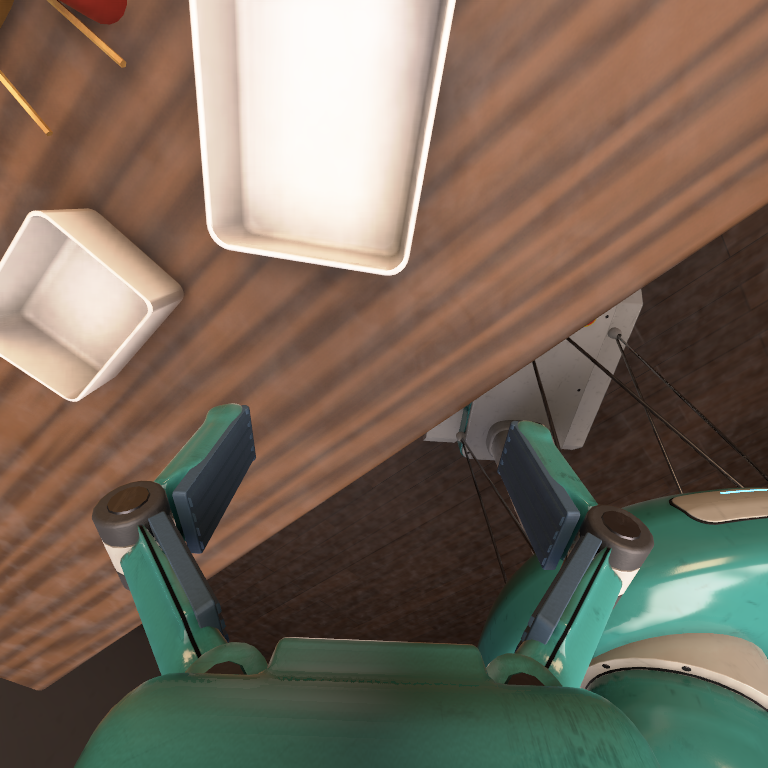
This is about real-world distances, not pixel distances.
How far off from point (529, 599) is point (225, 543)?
1.209ft

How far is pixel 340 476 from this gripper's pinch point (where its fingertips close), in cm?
28.0

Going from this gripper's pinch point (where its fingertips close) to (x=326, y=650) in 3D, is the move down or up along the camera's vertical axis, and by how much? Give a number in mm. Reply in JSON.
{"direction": "down", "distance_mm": 19}

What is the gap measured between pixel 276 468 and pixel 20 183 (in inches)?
12.50

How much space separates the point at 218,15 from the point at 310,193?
0.322 ft

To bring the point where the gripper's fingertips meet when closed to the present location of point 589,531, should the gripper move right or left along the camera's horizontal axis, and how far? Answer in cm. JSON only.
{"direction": "right", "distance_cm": 5.4}

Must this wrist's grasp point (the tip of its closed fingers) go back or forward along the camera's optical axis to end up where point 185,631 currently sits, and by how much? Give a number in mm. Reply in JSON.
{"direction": "back", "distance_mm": 70}

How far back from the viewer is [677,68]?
226mm

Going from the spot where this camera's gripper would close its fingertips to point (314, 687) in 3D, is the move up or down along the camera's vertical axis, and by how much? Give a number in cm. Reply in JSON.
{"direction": "down", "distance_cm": 1.9}

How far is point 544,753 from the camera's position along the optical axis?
0.133 feet

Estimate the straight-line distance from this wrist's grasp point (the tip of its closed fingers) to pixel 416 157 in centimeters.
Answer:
20.2

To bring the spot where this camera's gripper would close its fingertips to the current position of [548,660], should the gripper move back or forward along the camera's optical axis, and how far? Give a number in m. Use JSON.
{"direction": "back", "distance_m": 0.068}

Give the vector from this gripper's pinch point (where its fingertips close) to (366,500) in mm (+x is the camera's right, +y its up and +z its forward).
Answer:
(-71, -463, 1308)

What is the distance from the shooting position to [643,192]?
260 mm

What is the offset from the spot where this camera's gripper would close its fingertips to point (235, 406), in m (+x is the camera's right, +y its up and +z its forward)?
(-0.051, 0.013, -0.011)

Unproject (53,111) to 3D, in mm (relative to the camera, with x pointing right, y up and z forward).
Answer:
(-228, 188, 240)

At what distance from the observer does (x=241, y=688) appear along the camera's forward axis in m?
0.045

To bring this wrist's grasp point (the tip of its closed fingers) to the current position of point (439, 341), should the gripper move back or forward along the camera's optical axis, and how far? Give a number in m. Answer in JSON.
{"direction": "forward", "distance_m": 0.183}

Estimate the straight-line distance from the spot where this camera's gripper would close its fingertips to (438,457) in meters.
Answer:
1.241

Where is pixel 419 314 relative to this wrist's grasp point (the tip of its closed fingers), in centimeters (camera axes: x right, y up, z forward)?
(3.3, 8.2, 17.1)
